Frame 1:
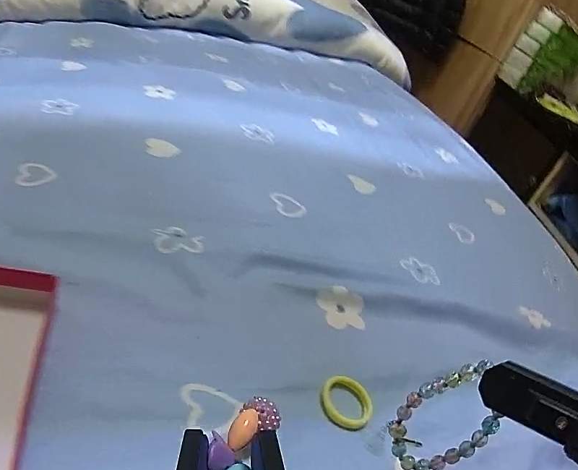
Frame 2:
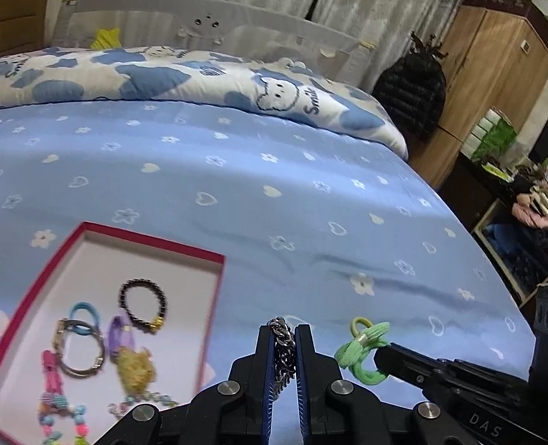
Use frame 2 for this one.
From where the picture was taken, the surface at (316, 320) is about 13.2 in away.
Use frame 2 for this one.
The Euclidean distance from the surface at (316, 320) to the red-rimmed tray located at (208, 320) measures 5.4 in.
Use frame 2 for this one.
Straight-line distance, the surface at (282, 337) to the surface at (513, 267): 72.3 in.
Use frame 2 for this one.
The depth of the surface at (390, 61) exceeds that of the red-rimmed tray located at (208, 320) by 68.2 in.
